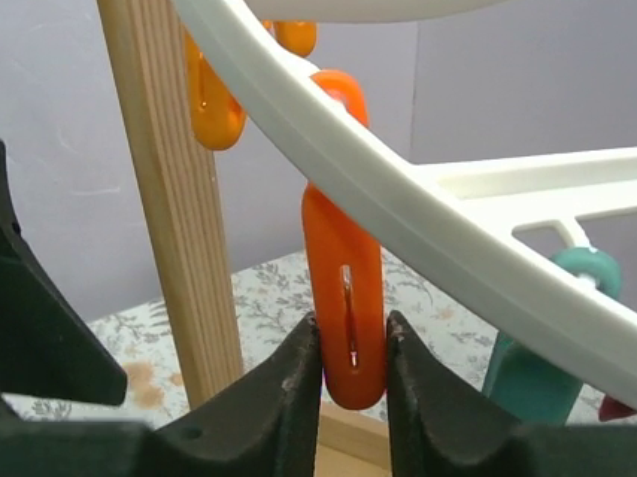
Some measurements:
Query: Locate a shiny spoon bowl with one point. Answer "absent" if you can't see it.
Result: absent
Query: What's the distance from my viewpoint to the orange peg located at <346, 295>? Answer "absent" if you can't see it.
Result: 12.5 cm
